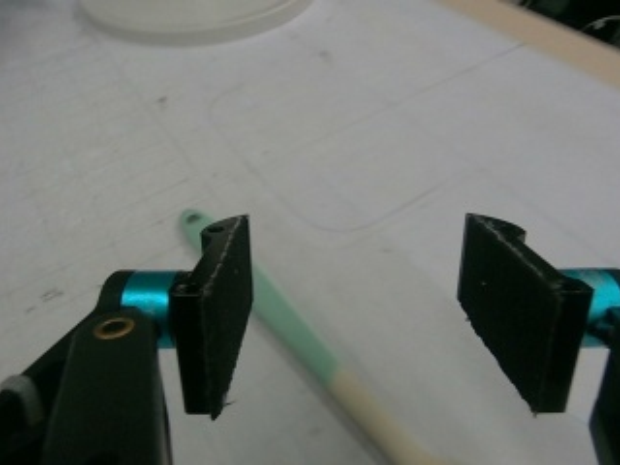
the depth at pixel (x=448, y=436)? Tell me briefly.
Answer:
Approximately 5.7 in.
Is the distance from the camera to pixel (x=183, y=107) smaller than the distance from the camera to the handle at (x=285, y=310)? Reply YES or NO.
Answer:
NO
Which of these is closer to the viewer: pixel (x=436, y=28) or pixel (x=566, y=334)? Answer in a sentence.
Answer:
Pixel (x=566, y=334) is in front.
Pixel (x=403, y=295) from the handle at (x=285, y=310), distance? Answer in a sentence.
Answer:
My estimate is 2.0 in.
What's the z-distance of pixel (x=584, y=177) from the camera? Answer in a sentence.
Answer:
I'd say 8.8 in.
